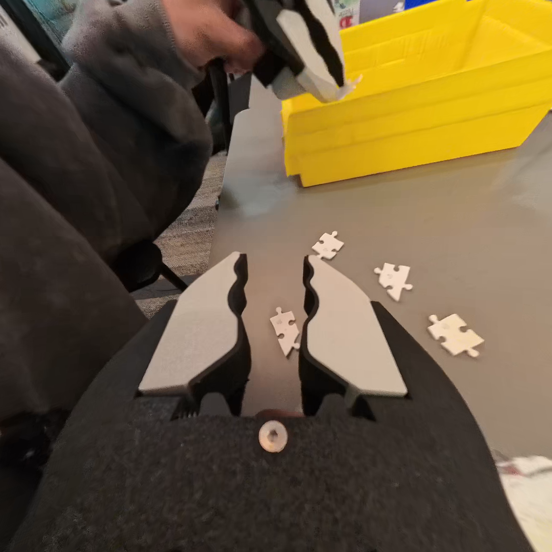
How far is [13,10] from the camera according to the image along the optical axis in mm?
284

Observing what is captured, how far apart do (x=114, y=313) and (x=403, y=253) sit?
0.298 m

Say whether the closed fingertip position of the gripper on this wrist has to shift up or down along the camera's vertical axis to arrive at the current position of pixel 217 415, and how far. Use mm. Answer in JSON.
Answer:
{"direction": "down", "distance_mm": 44}

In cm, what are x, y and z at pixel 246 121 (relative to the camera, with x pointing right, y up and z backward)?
(-6.1, 32.2, -48.1)

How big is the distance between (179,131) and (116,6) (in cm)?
10.1

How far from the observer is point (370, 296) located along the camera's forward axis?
8.85 inches

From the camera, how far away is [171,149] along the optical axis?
0.289m

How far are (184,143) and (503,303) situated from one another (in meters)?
0.367

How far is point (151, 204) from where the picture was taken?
304 mm

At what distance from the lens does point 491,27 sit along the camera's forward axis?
0.306 metres

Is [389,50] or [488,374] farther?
[389,50]

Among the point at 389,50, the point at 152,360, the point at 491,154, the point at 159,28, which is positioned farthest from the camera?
the point at 389,50

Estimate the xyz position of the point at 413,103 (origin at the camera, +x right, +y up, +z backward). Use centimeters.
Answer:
(13.7, 17.3, -23.2)

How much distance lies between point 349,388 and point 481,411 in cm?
17.3

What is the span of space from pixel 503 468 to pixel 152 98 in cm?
38.6

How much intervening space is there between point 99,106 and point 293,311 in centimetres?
27.9

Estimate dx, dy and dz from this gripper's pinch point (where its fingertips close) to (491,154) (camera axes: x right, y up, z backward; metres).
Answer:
(0.268, 0.141, -0.144)

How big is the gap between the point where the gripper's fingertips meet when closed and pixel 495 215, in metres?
0.255

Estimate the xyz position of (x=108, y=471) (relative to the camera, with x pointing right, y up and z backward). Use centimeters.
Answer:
(-3.2, -3.7, -4.4)

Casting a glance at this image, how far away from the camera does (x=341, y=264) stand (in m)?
0.251

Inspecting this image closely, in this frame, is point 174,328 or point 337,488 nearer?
point 337,488

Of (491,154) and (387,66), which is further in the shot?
(387,66)

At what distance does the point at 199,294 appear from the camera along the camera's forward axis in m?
0.094

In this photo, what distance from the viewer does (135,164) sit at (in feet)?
0.876

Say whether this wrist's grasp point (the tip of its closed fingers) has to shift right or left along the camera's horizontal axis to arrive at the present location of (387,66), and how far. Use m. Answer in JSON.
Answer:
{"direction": "right", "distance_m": 0.175}

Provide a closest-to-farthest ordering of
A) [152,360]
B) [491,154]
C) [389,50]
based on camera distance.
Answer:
1. [152,360]
2. [491,154]
3. [389,50]

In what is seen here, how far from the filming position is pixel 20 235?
0.160m
